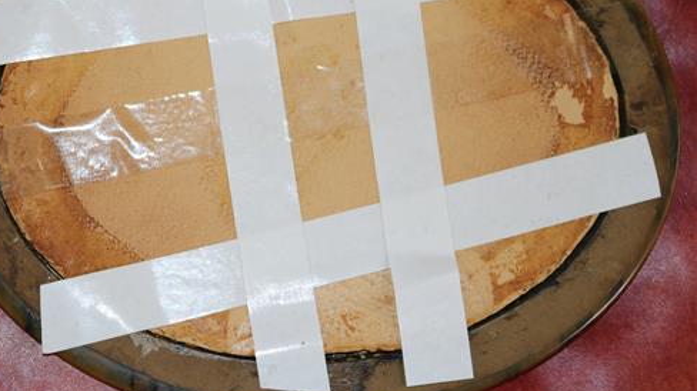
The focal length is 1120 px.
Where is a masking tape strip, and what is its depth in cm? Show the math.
Position in the image: (344, 246)
Opposite edges: (44, 323), (653, 164)
Size in pixels = √((653 − 44)² + (323 − 164)²) = 629 px
True size ≈ 23.5 cm
Depth = focal length × true size / size in pixels = 1120 × 23.5 / 629 = 41.8 cm
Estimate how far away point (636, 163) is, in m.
0.433
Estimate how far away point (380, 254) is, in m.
0.421
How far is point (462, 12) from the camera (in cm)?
43.4
